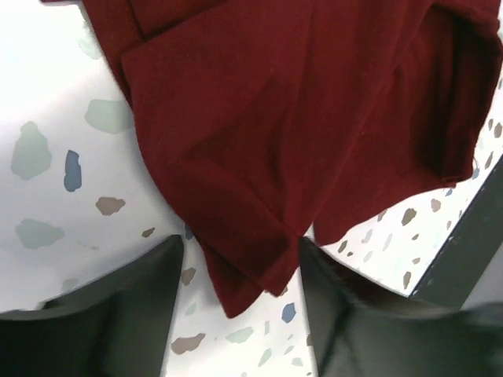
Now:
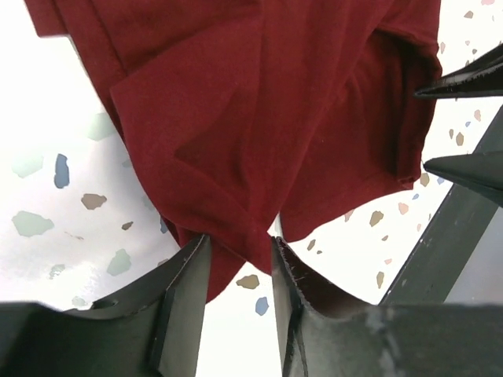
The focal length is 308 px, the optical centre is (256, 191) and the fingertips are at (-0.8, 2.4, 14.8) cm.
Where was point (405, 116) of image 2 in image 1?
[455, 107]
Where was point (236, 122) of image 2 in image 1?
[277, 114]
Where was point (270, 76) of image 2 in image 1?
[316, 59]
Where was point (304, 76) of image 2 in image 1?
[354, 60]
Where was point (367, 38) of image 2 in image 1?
[425, 15]
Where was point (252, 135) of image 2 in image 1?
[292, 128]
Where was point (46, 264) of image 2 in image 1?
[56, 279]
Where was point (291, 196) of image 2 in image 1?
[327, 196]
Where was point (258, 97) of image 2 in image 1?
[301, 84]
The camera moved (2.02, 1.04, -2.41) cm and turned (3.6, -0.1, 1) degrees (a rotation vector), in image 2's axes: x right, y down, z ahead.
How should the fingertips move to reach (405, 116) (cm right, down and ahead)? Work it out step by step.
Match in image 1: (455, 107)
Lens distortion: small
With the camera's turn undone = (455, 107) rotated by (-3.6, 0.1, -1) degrees = (451, 124)
Disparity in x = 451 - 405 = 46 px
Pixels from centre = 451 - 256 = 195 px
Depth = (focal length * move right - pixels from centre * move ahead) / disparity = (308 * 2.02 - 195 * (-2.41)) / 46 = (622.16 - (-469.95)) / 46 = 1092.11 / 46 = 23.7 cm
Right of the camera = (x - centre x) * depth / focal length = (405 - 256) * 23.7 / 308 = 11.5 cm
Down from the camera = (y - centre y) * depth / focal length = (116 - 191) * 23.7 / 308 = -5.8 cm
Offset = (right, down, depth) - fingertips = (11.5, -5.8, 23.7) - (-0.8, 2.4, 14.8) = (12.3, -8.2, 8.9) cm
Between the fingers? no
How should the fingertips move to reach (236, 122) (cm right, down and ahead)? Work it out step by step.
Match in image 1: (277, 114)
Lens distortion: small
With the camera's turn undone = (277, 114) rotated by (-3.6, 0.1, -1) degrees = (276, 134)
Disparity in x = 276 - 236 = 40 px
Pixels from centre = 276 - 256 = 20 px
Depth = (focal length * move right - pixels from centre * move ahead) / disparity = (308 * 2.02 - 20 * (-2.41)) / 40 = (622.16 - (-48.2)) / 40 = 670.36 / 40 = 16.8 cm
Right of the camera = (x - centre x) * depth / focal length = (236 - 256) * 16.8 / 308 = -1.1 cm
Down from the camera = (y - centre y) * depth / focal length = (122 - 191) * 16.8 / 308 = -3.8 cm
Offset = (right, down, depth) - fingertips = (-1.1, -3.8, 16.8) - (-0.8, 2.4, 14.8) = (-0.3, -6.2, 2.0) cm
Between the fingers? no
